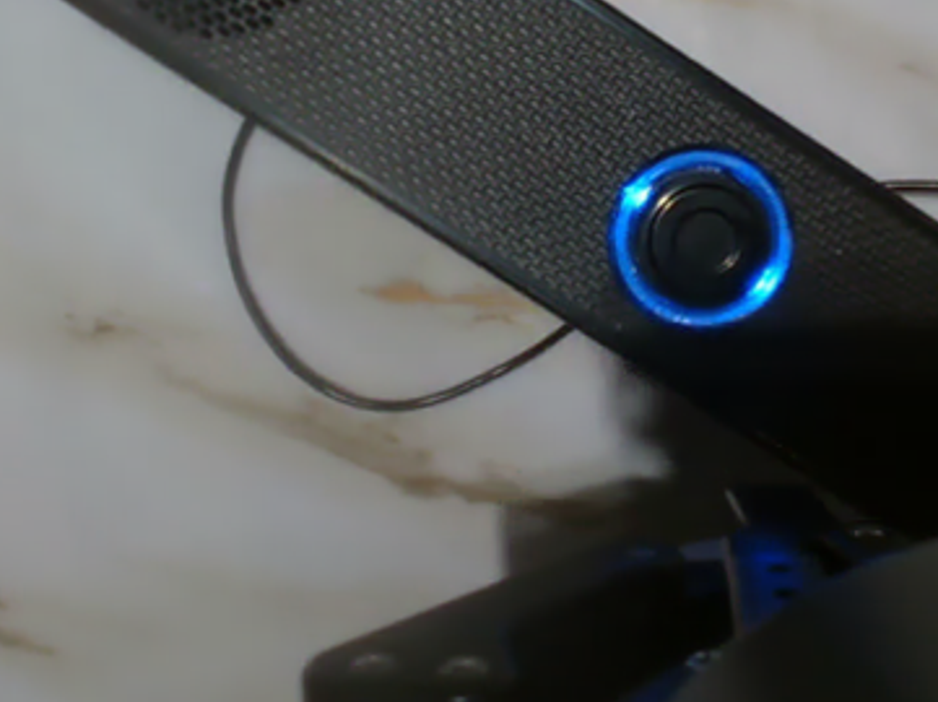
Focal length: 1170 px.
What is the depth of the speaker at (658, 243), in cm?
23.6
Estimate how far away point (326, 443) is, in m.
0.30
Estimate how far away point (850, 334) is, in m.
0.24
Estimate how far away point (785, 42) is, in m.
0.29
